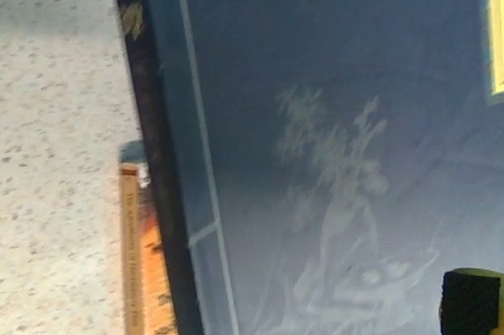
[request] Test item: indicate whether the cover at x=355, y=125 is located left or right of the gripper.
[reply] Right
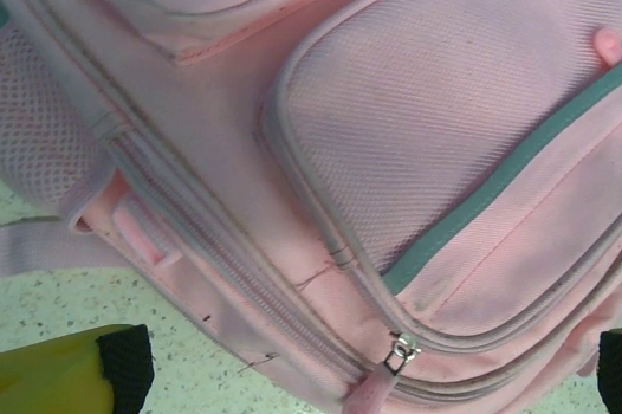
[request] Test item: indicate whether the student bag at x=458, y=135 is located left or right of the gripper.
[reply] Right
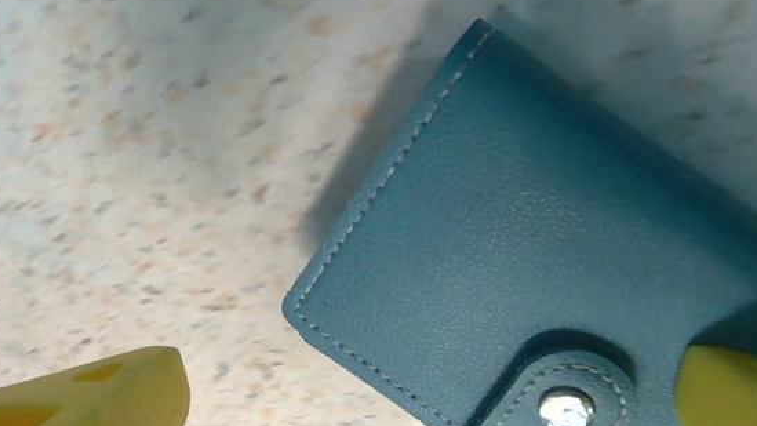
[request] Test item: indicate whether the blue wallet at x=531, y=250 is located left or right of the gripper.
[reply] Right
